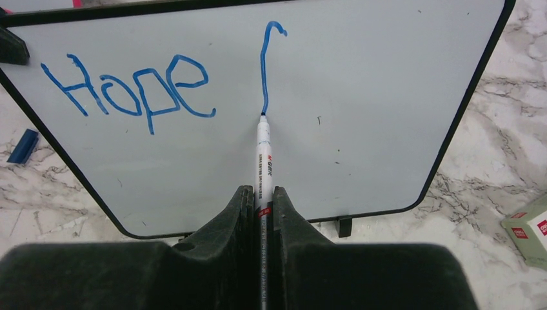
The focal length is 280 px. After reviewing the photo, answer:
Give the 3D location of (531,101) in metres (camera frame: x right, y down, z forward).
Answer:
(0.328, -0.071, 0.354)

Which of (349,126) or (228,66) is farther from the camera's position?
(349,126)

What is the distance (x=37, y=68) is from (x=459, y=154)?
0.403 meters

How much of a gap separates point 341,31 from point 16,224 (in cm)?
37.6

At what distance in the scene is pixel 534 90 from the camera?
35.7 cm

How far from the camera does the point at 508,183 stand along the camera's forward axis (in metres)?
0.330

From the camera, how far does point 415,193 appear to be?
26.7cm

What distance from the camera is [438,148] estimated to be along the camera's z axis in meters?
0.228

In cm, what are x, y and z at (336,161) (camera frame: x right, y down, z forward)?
(5.0, 0.3, 23.0)

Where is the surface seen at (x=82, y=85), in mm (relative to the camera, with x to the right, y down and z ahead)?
(-117, -43, 168)

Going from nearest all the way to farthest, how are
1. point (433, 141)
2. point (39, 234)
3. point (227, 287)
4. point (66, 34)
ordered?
point (227, 287), point (66, 34), point (433, 141), point (39, 234)

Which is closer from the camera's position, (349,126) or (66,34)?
(66,34)

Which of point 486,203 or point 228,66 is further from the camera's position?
point 486,203

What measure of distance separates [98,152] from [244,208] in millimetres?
158

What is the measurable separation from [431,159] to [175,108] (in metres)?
0.208

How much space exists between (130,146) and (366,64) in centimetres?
17.2

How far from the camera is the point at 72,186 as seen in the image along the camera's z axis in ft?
1.017

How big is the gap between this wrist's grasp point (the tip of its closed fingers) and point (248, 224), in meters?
0.056

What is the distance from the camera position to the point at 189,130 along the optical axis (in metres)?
0.197

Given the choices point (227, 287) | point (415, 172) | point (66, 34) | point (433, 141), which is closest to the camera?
point (227, 287)

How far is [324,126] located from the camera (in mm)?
204

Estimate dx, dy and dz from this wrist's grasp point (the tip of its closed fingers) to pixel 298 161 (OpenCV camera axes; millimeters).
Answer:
(24, -16, 77)

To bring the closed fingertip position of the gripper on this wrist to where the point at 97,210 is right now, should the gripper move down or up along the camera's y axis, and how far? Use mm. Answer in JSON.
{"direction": "down", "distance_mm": 40}

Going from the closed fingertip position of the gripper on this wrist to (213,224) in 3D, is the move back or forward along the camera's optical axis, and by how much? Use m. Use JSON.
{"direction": "back", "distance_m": 0.059}

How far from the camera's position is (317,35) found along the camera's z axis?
0.159 m

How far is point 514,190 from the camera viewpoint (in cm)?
32.8

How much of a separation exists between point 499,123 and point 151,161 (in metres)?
0.400
